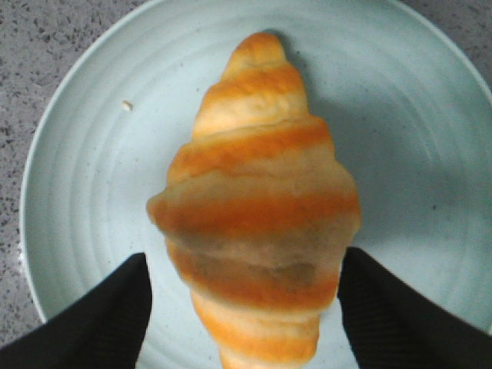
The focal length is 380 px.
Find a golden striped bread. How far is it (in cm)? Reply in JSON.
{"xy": [257, 211], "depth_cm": 13.0}
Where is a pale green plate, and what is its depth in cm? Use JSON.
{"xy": [403, 101], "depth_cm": 16.9}
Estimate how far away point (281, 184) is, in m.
0.135
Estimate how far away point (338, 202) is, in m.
0.141
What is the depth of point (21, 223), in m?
0.153
